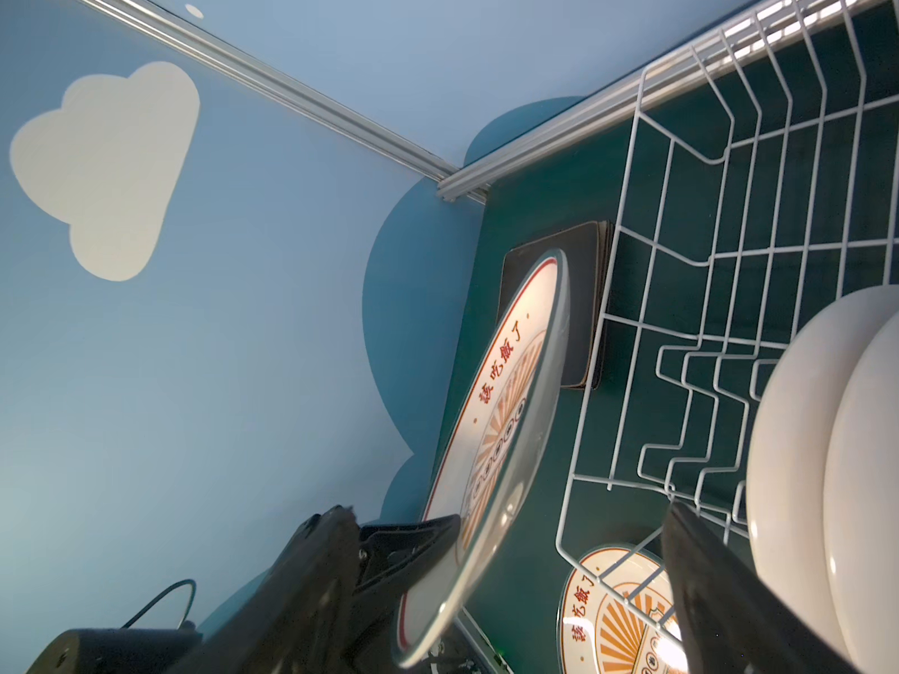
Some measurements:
what sideways move puts the gripper in line with the dish rack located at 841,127?
(a) left 29.4 cm
(b) right 29.4 cm
b

Given the gripper's current pointing direction, how far ahead of the fingertips is the top round plate located at 608,642?
(a) 10.0 cm
(b) 14.1 cm
b

Estimate the sideways and vertical offset of the top round plate located at 608,642 from the gripper's line of sight.
(a) right 11.4 cm; up 37.7 cm
(b) right 11.4 cm; down 37.7 cm
(c) left 11.4 cm; down 37.7 cm
(d) left 11.4 cm; up 37.7 cm
b

How far is the dish rack from where the picture was taken?
(a) 14.8 cm
(b) 32.1 cm
b

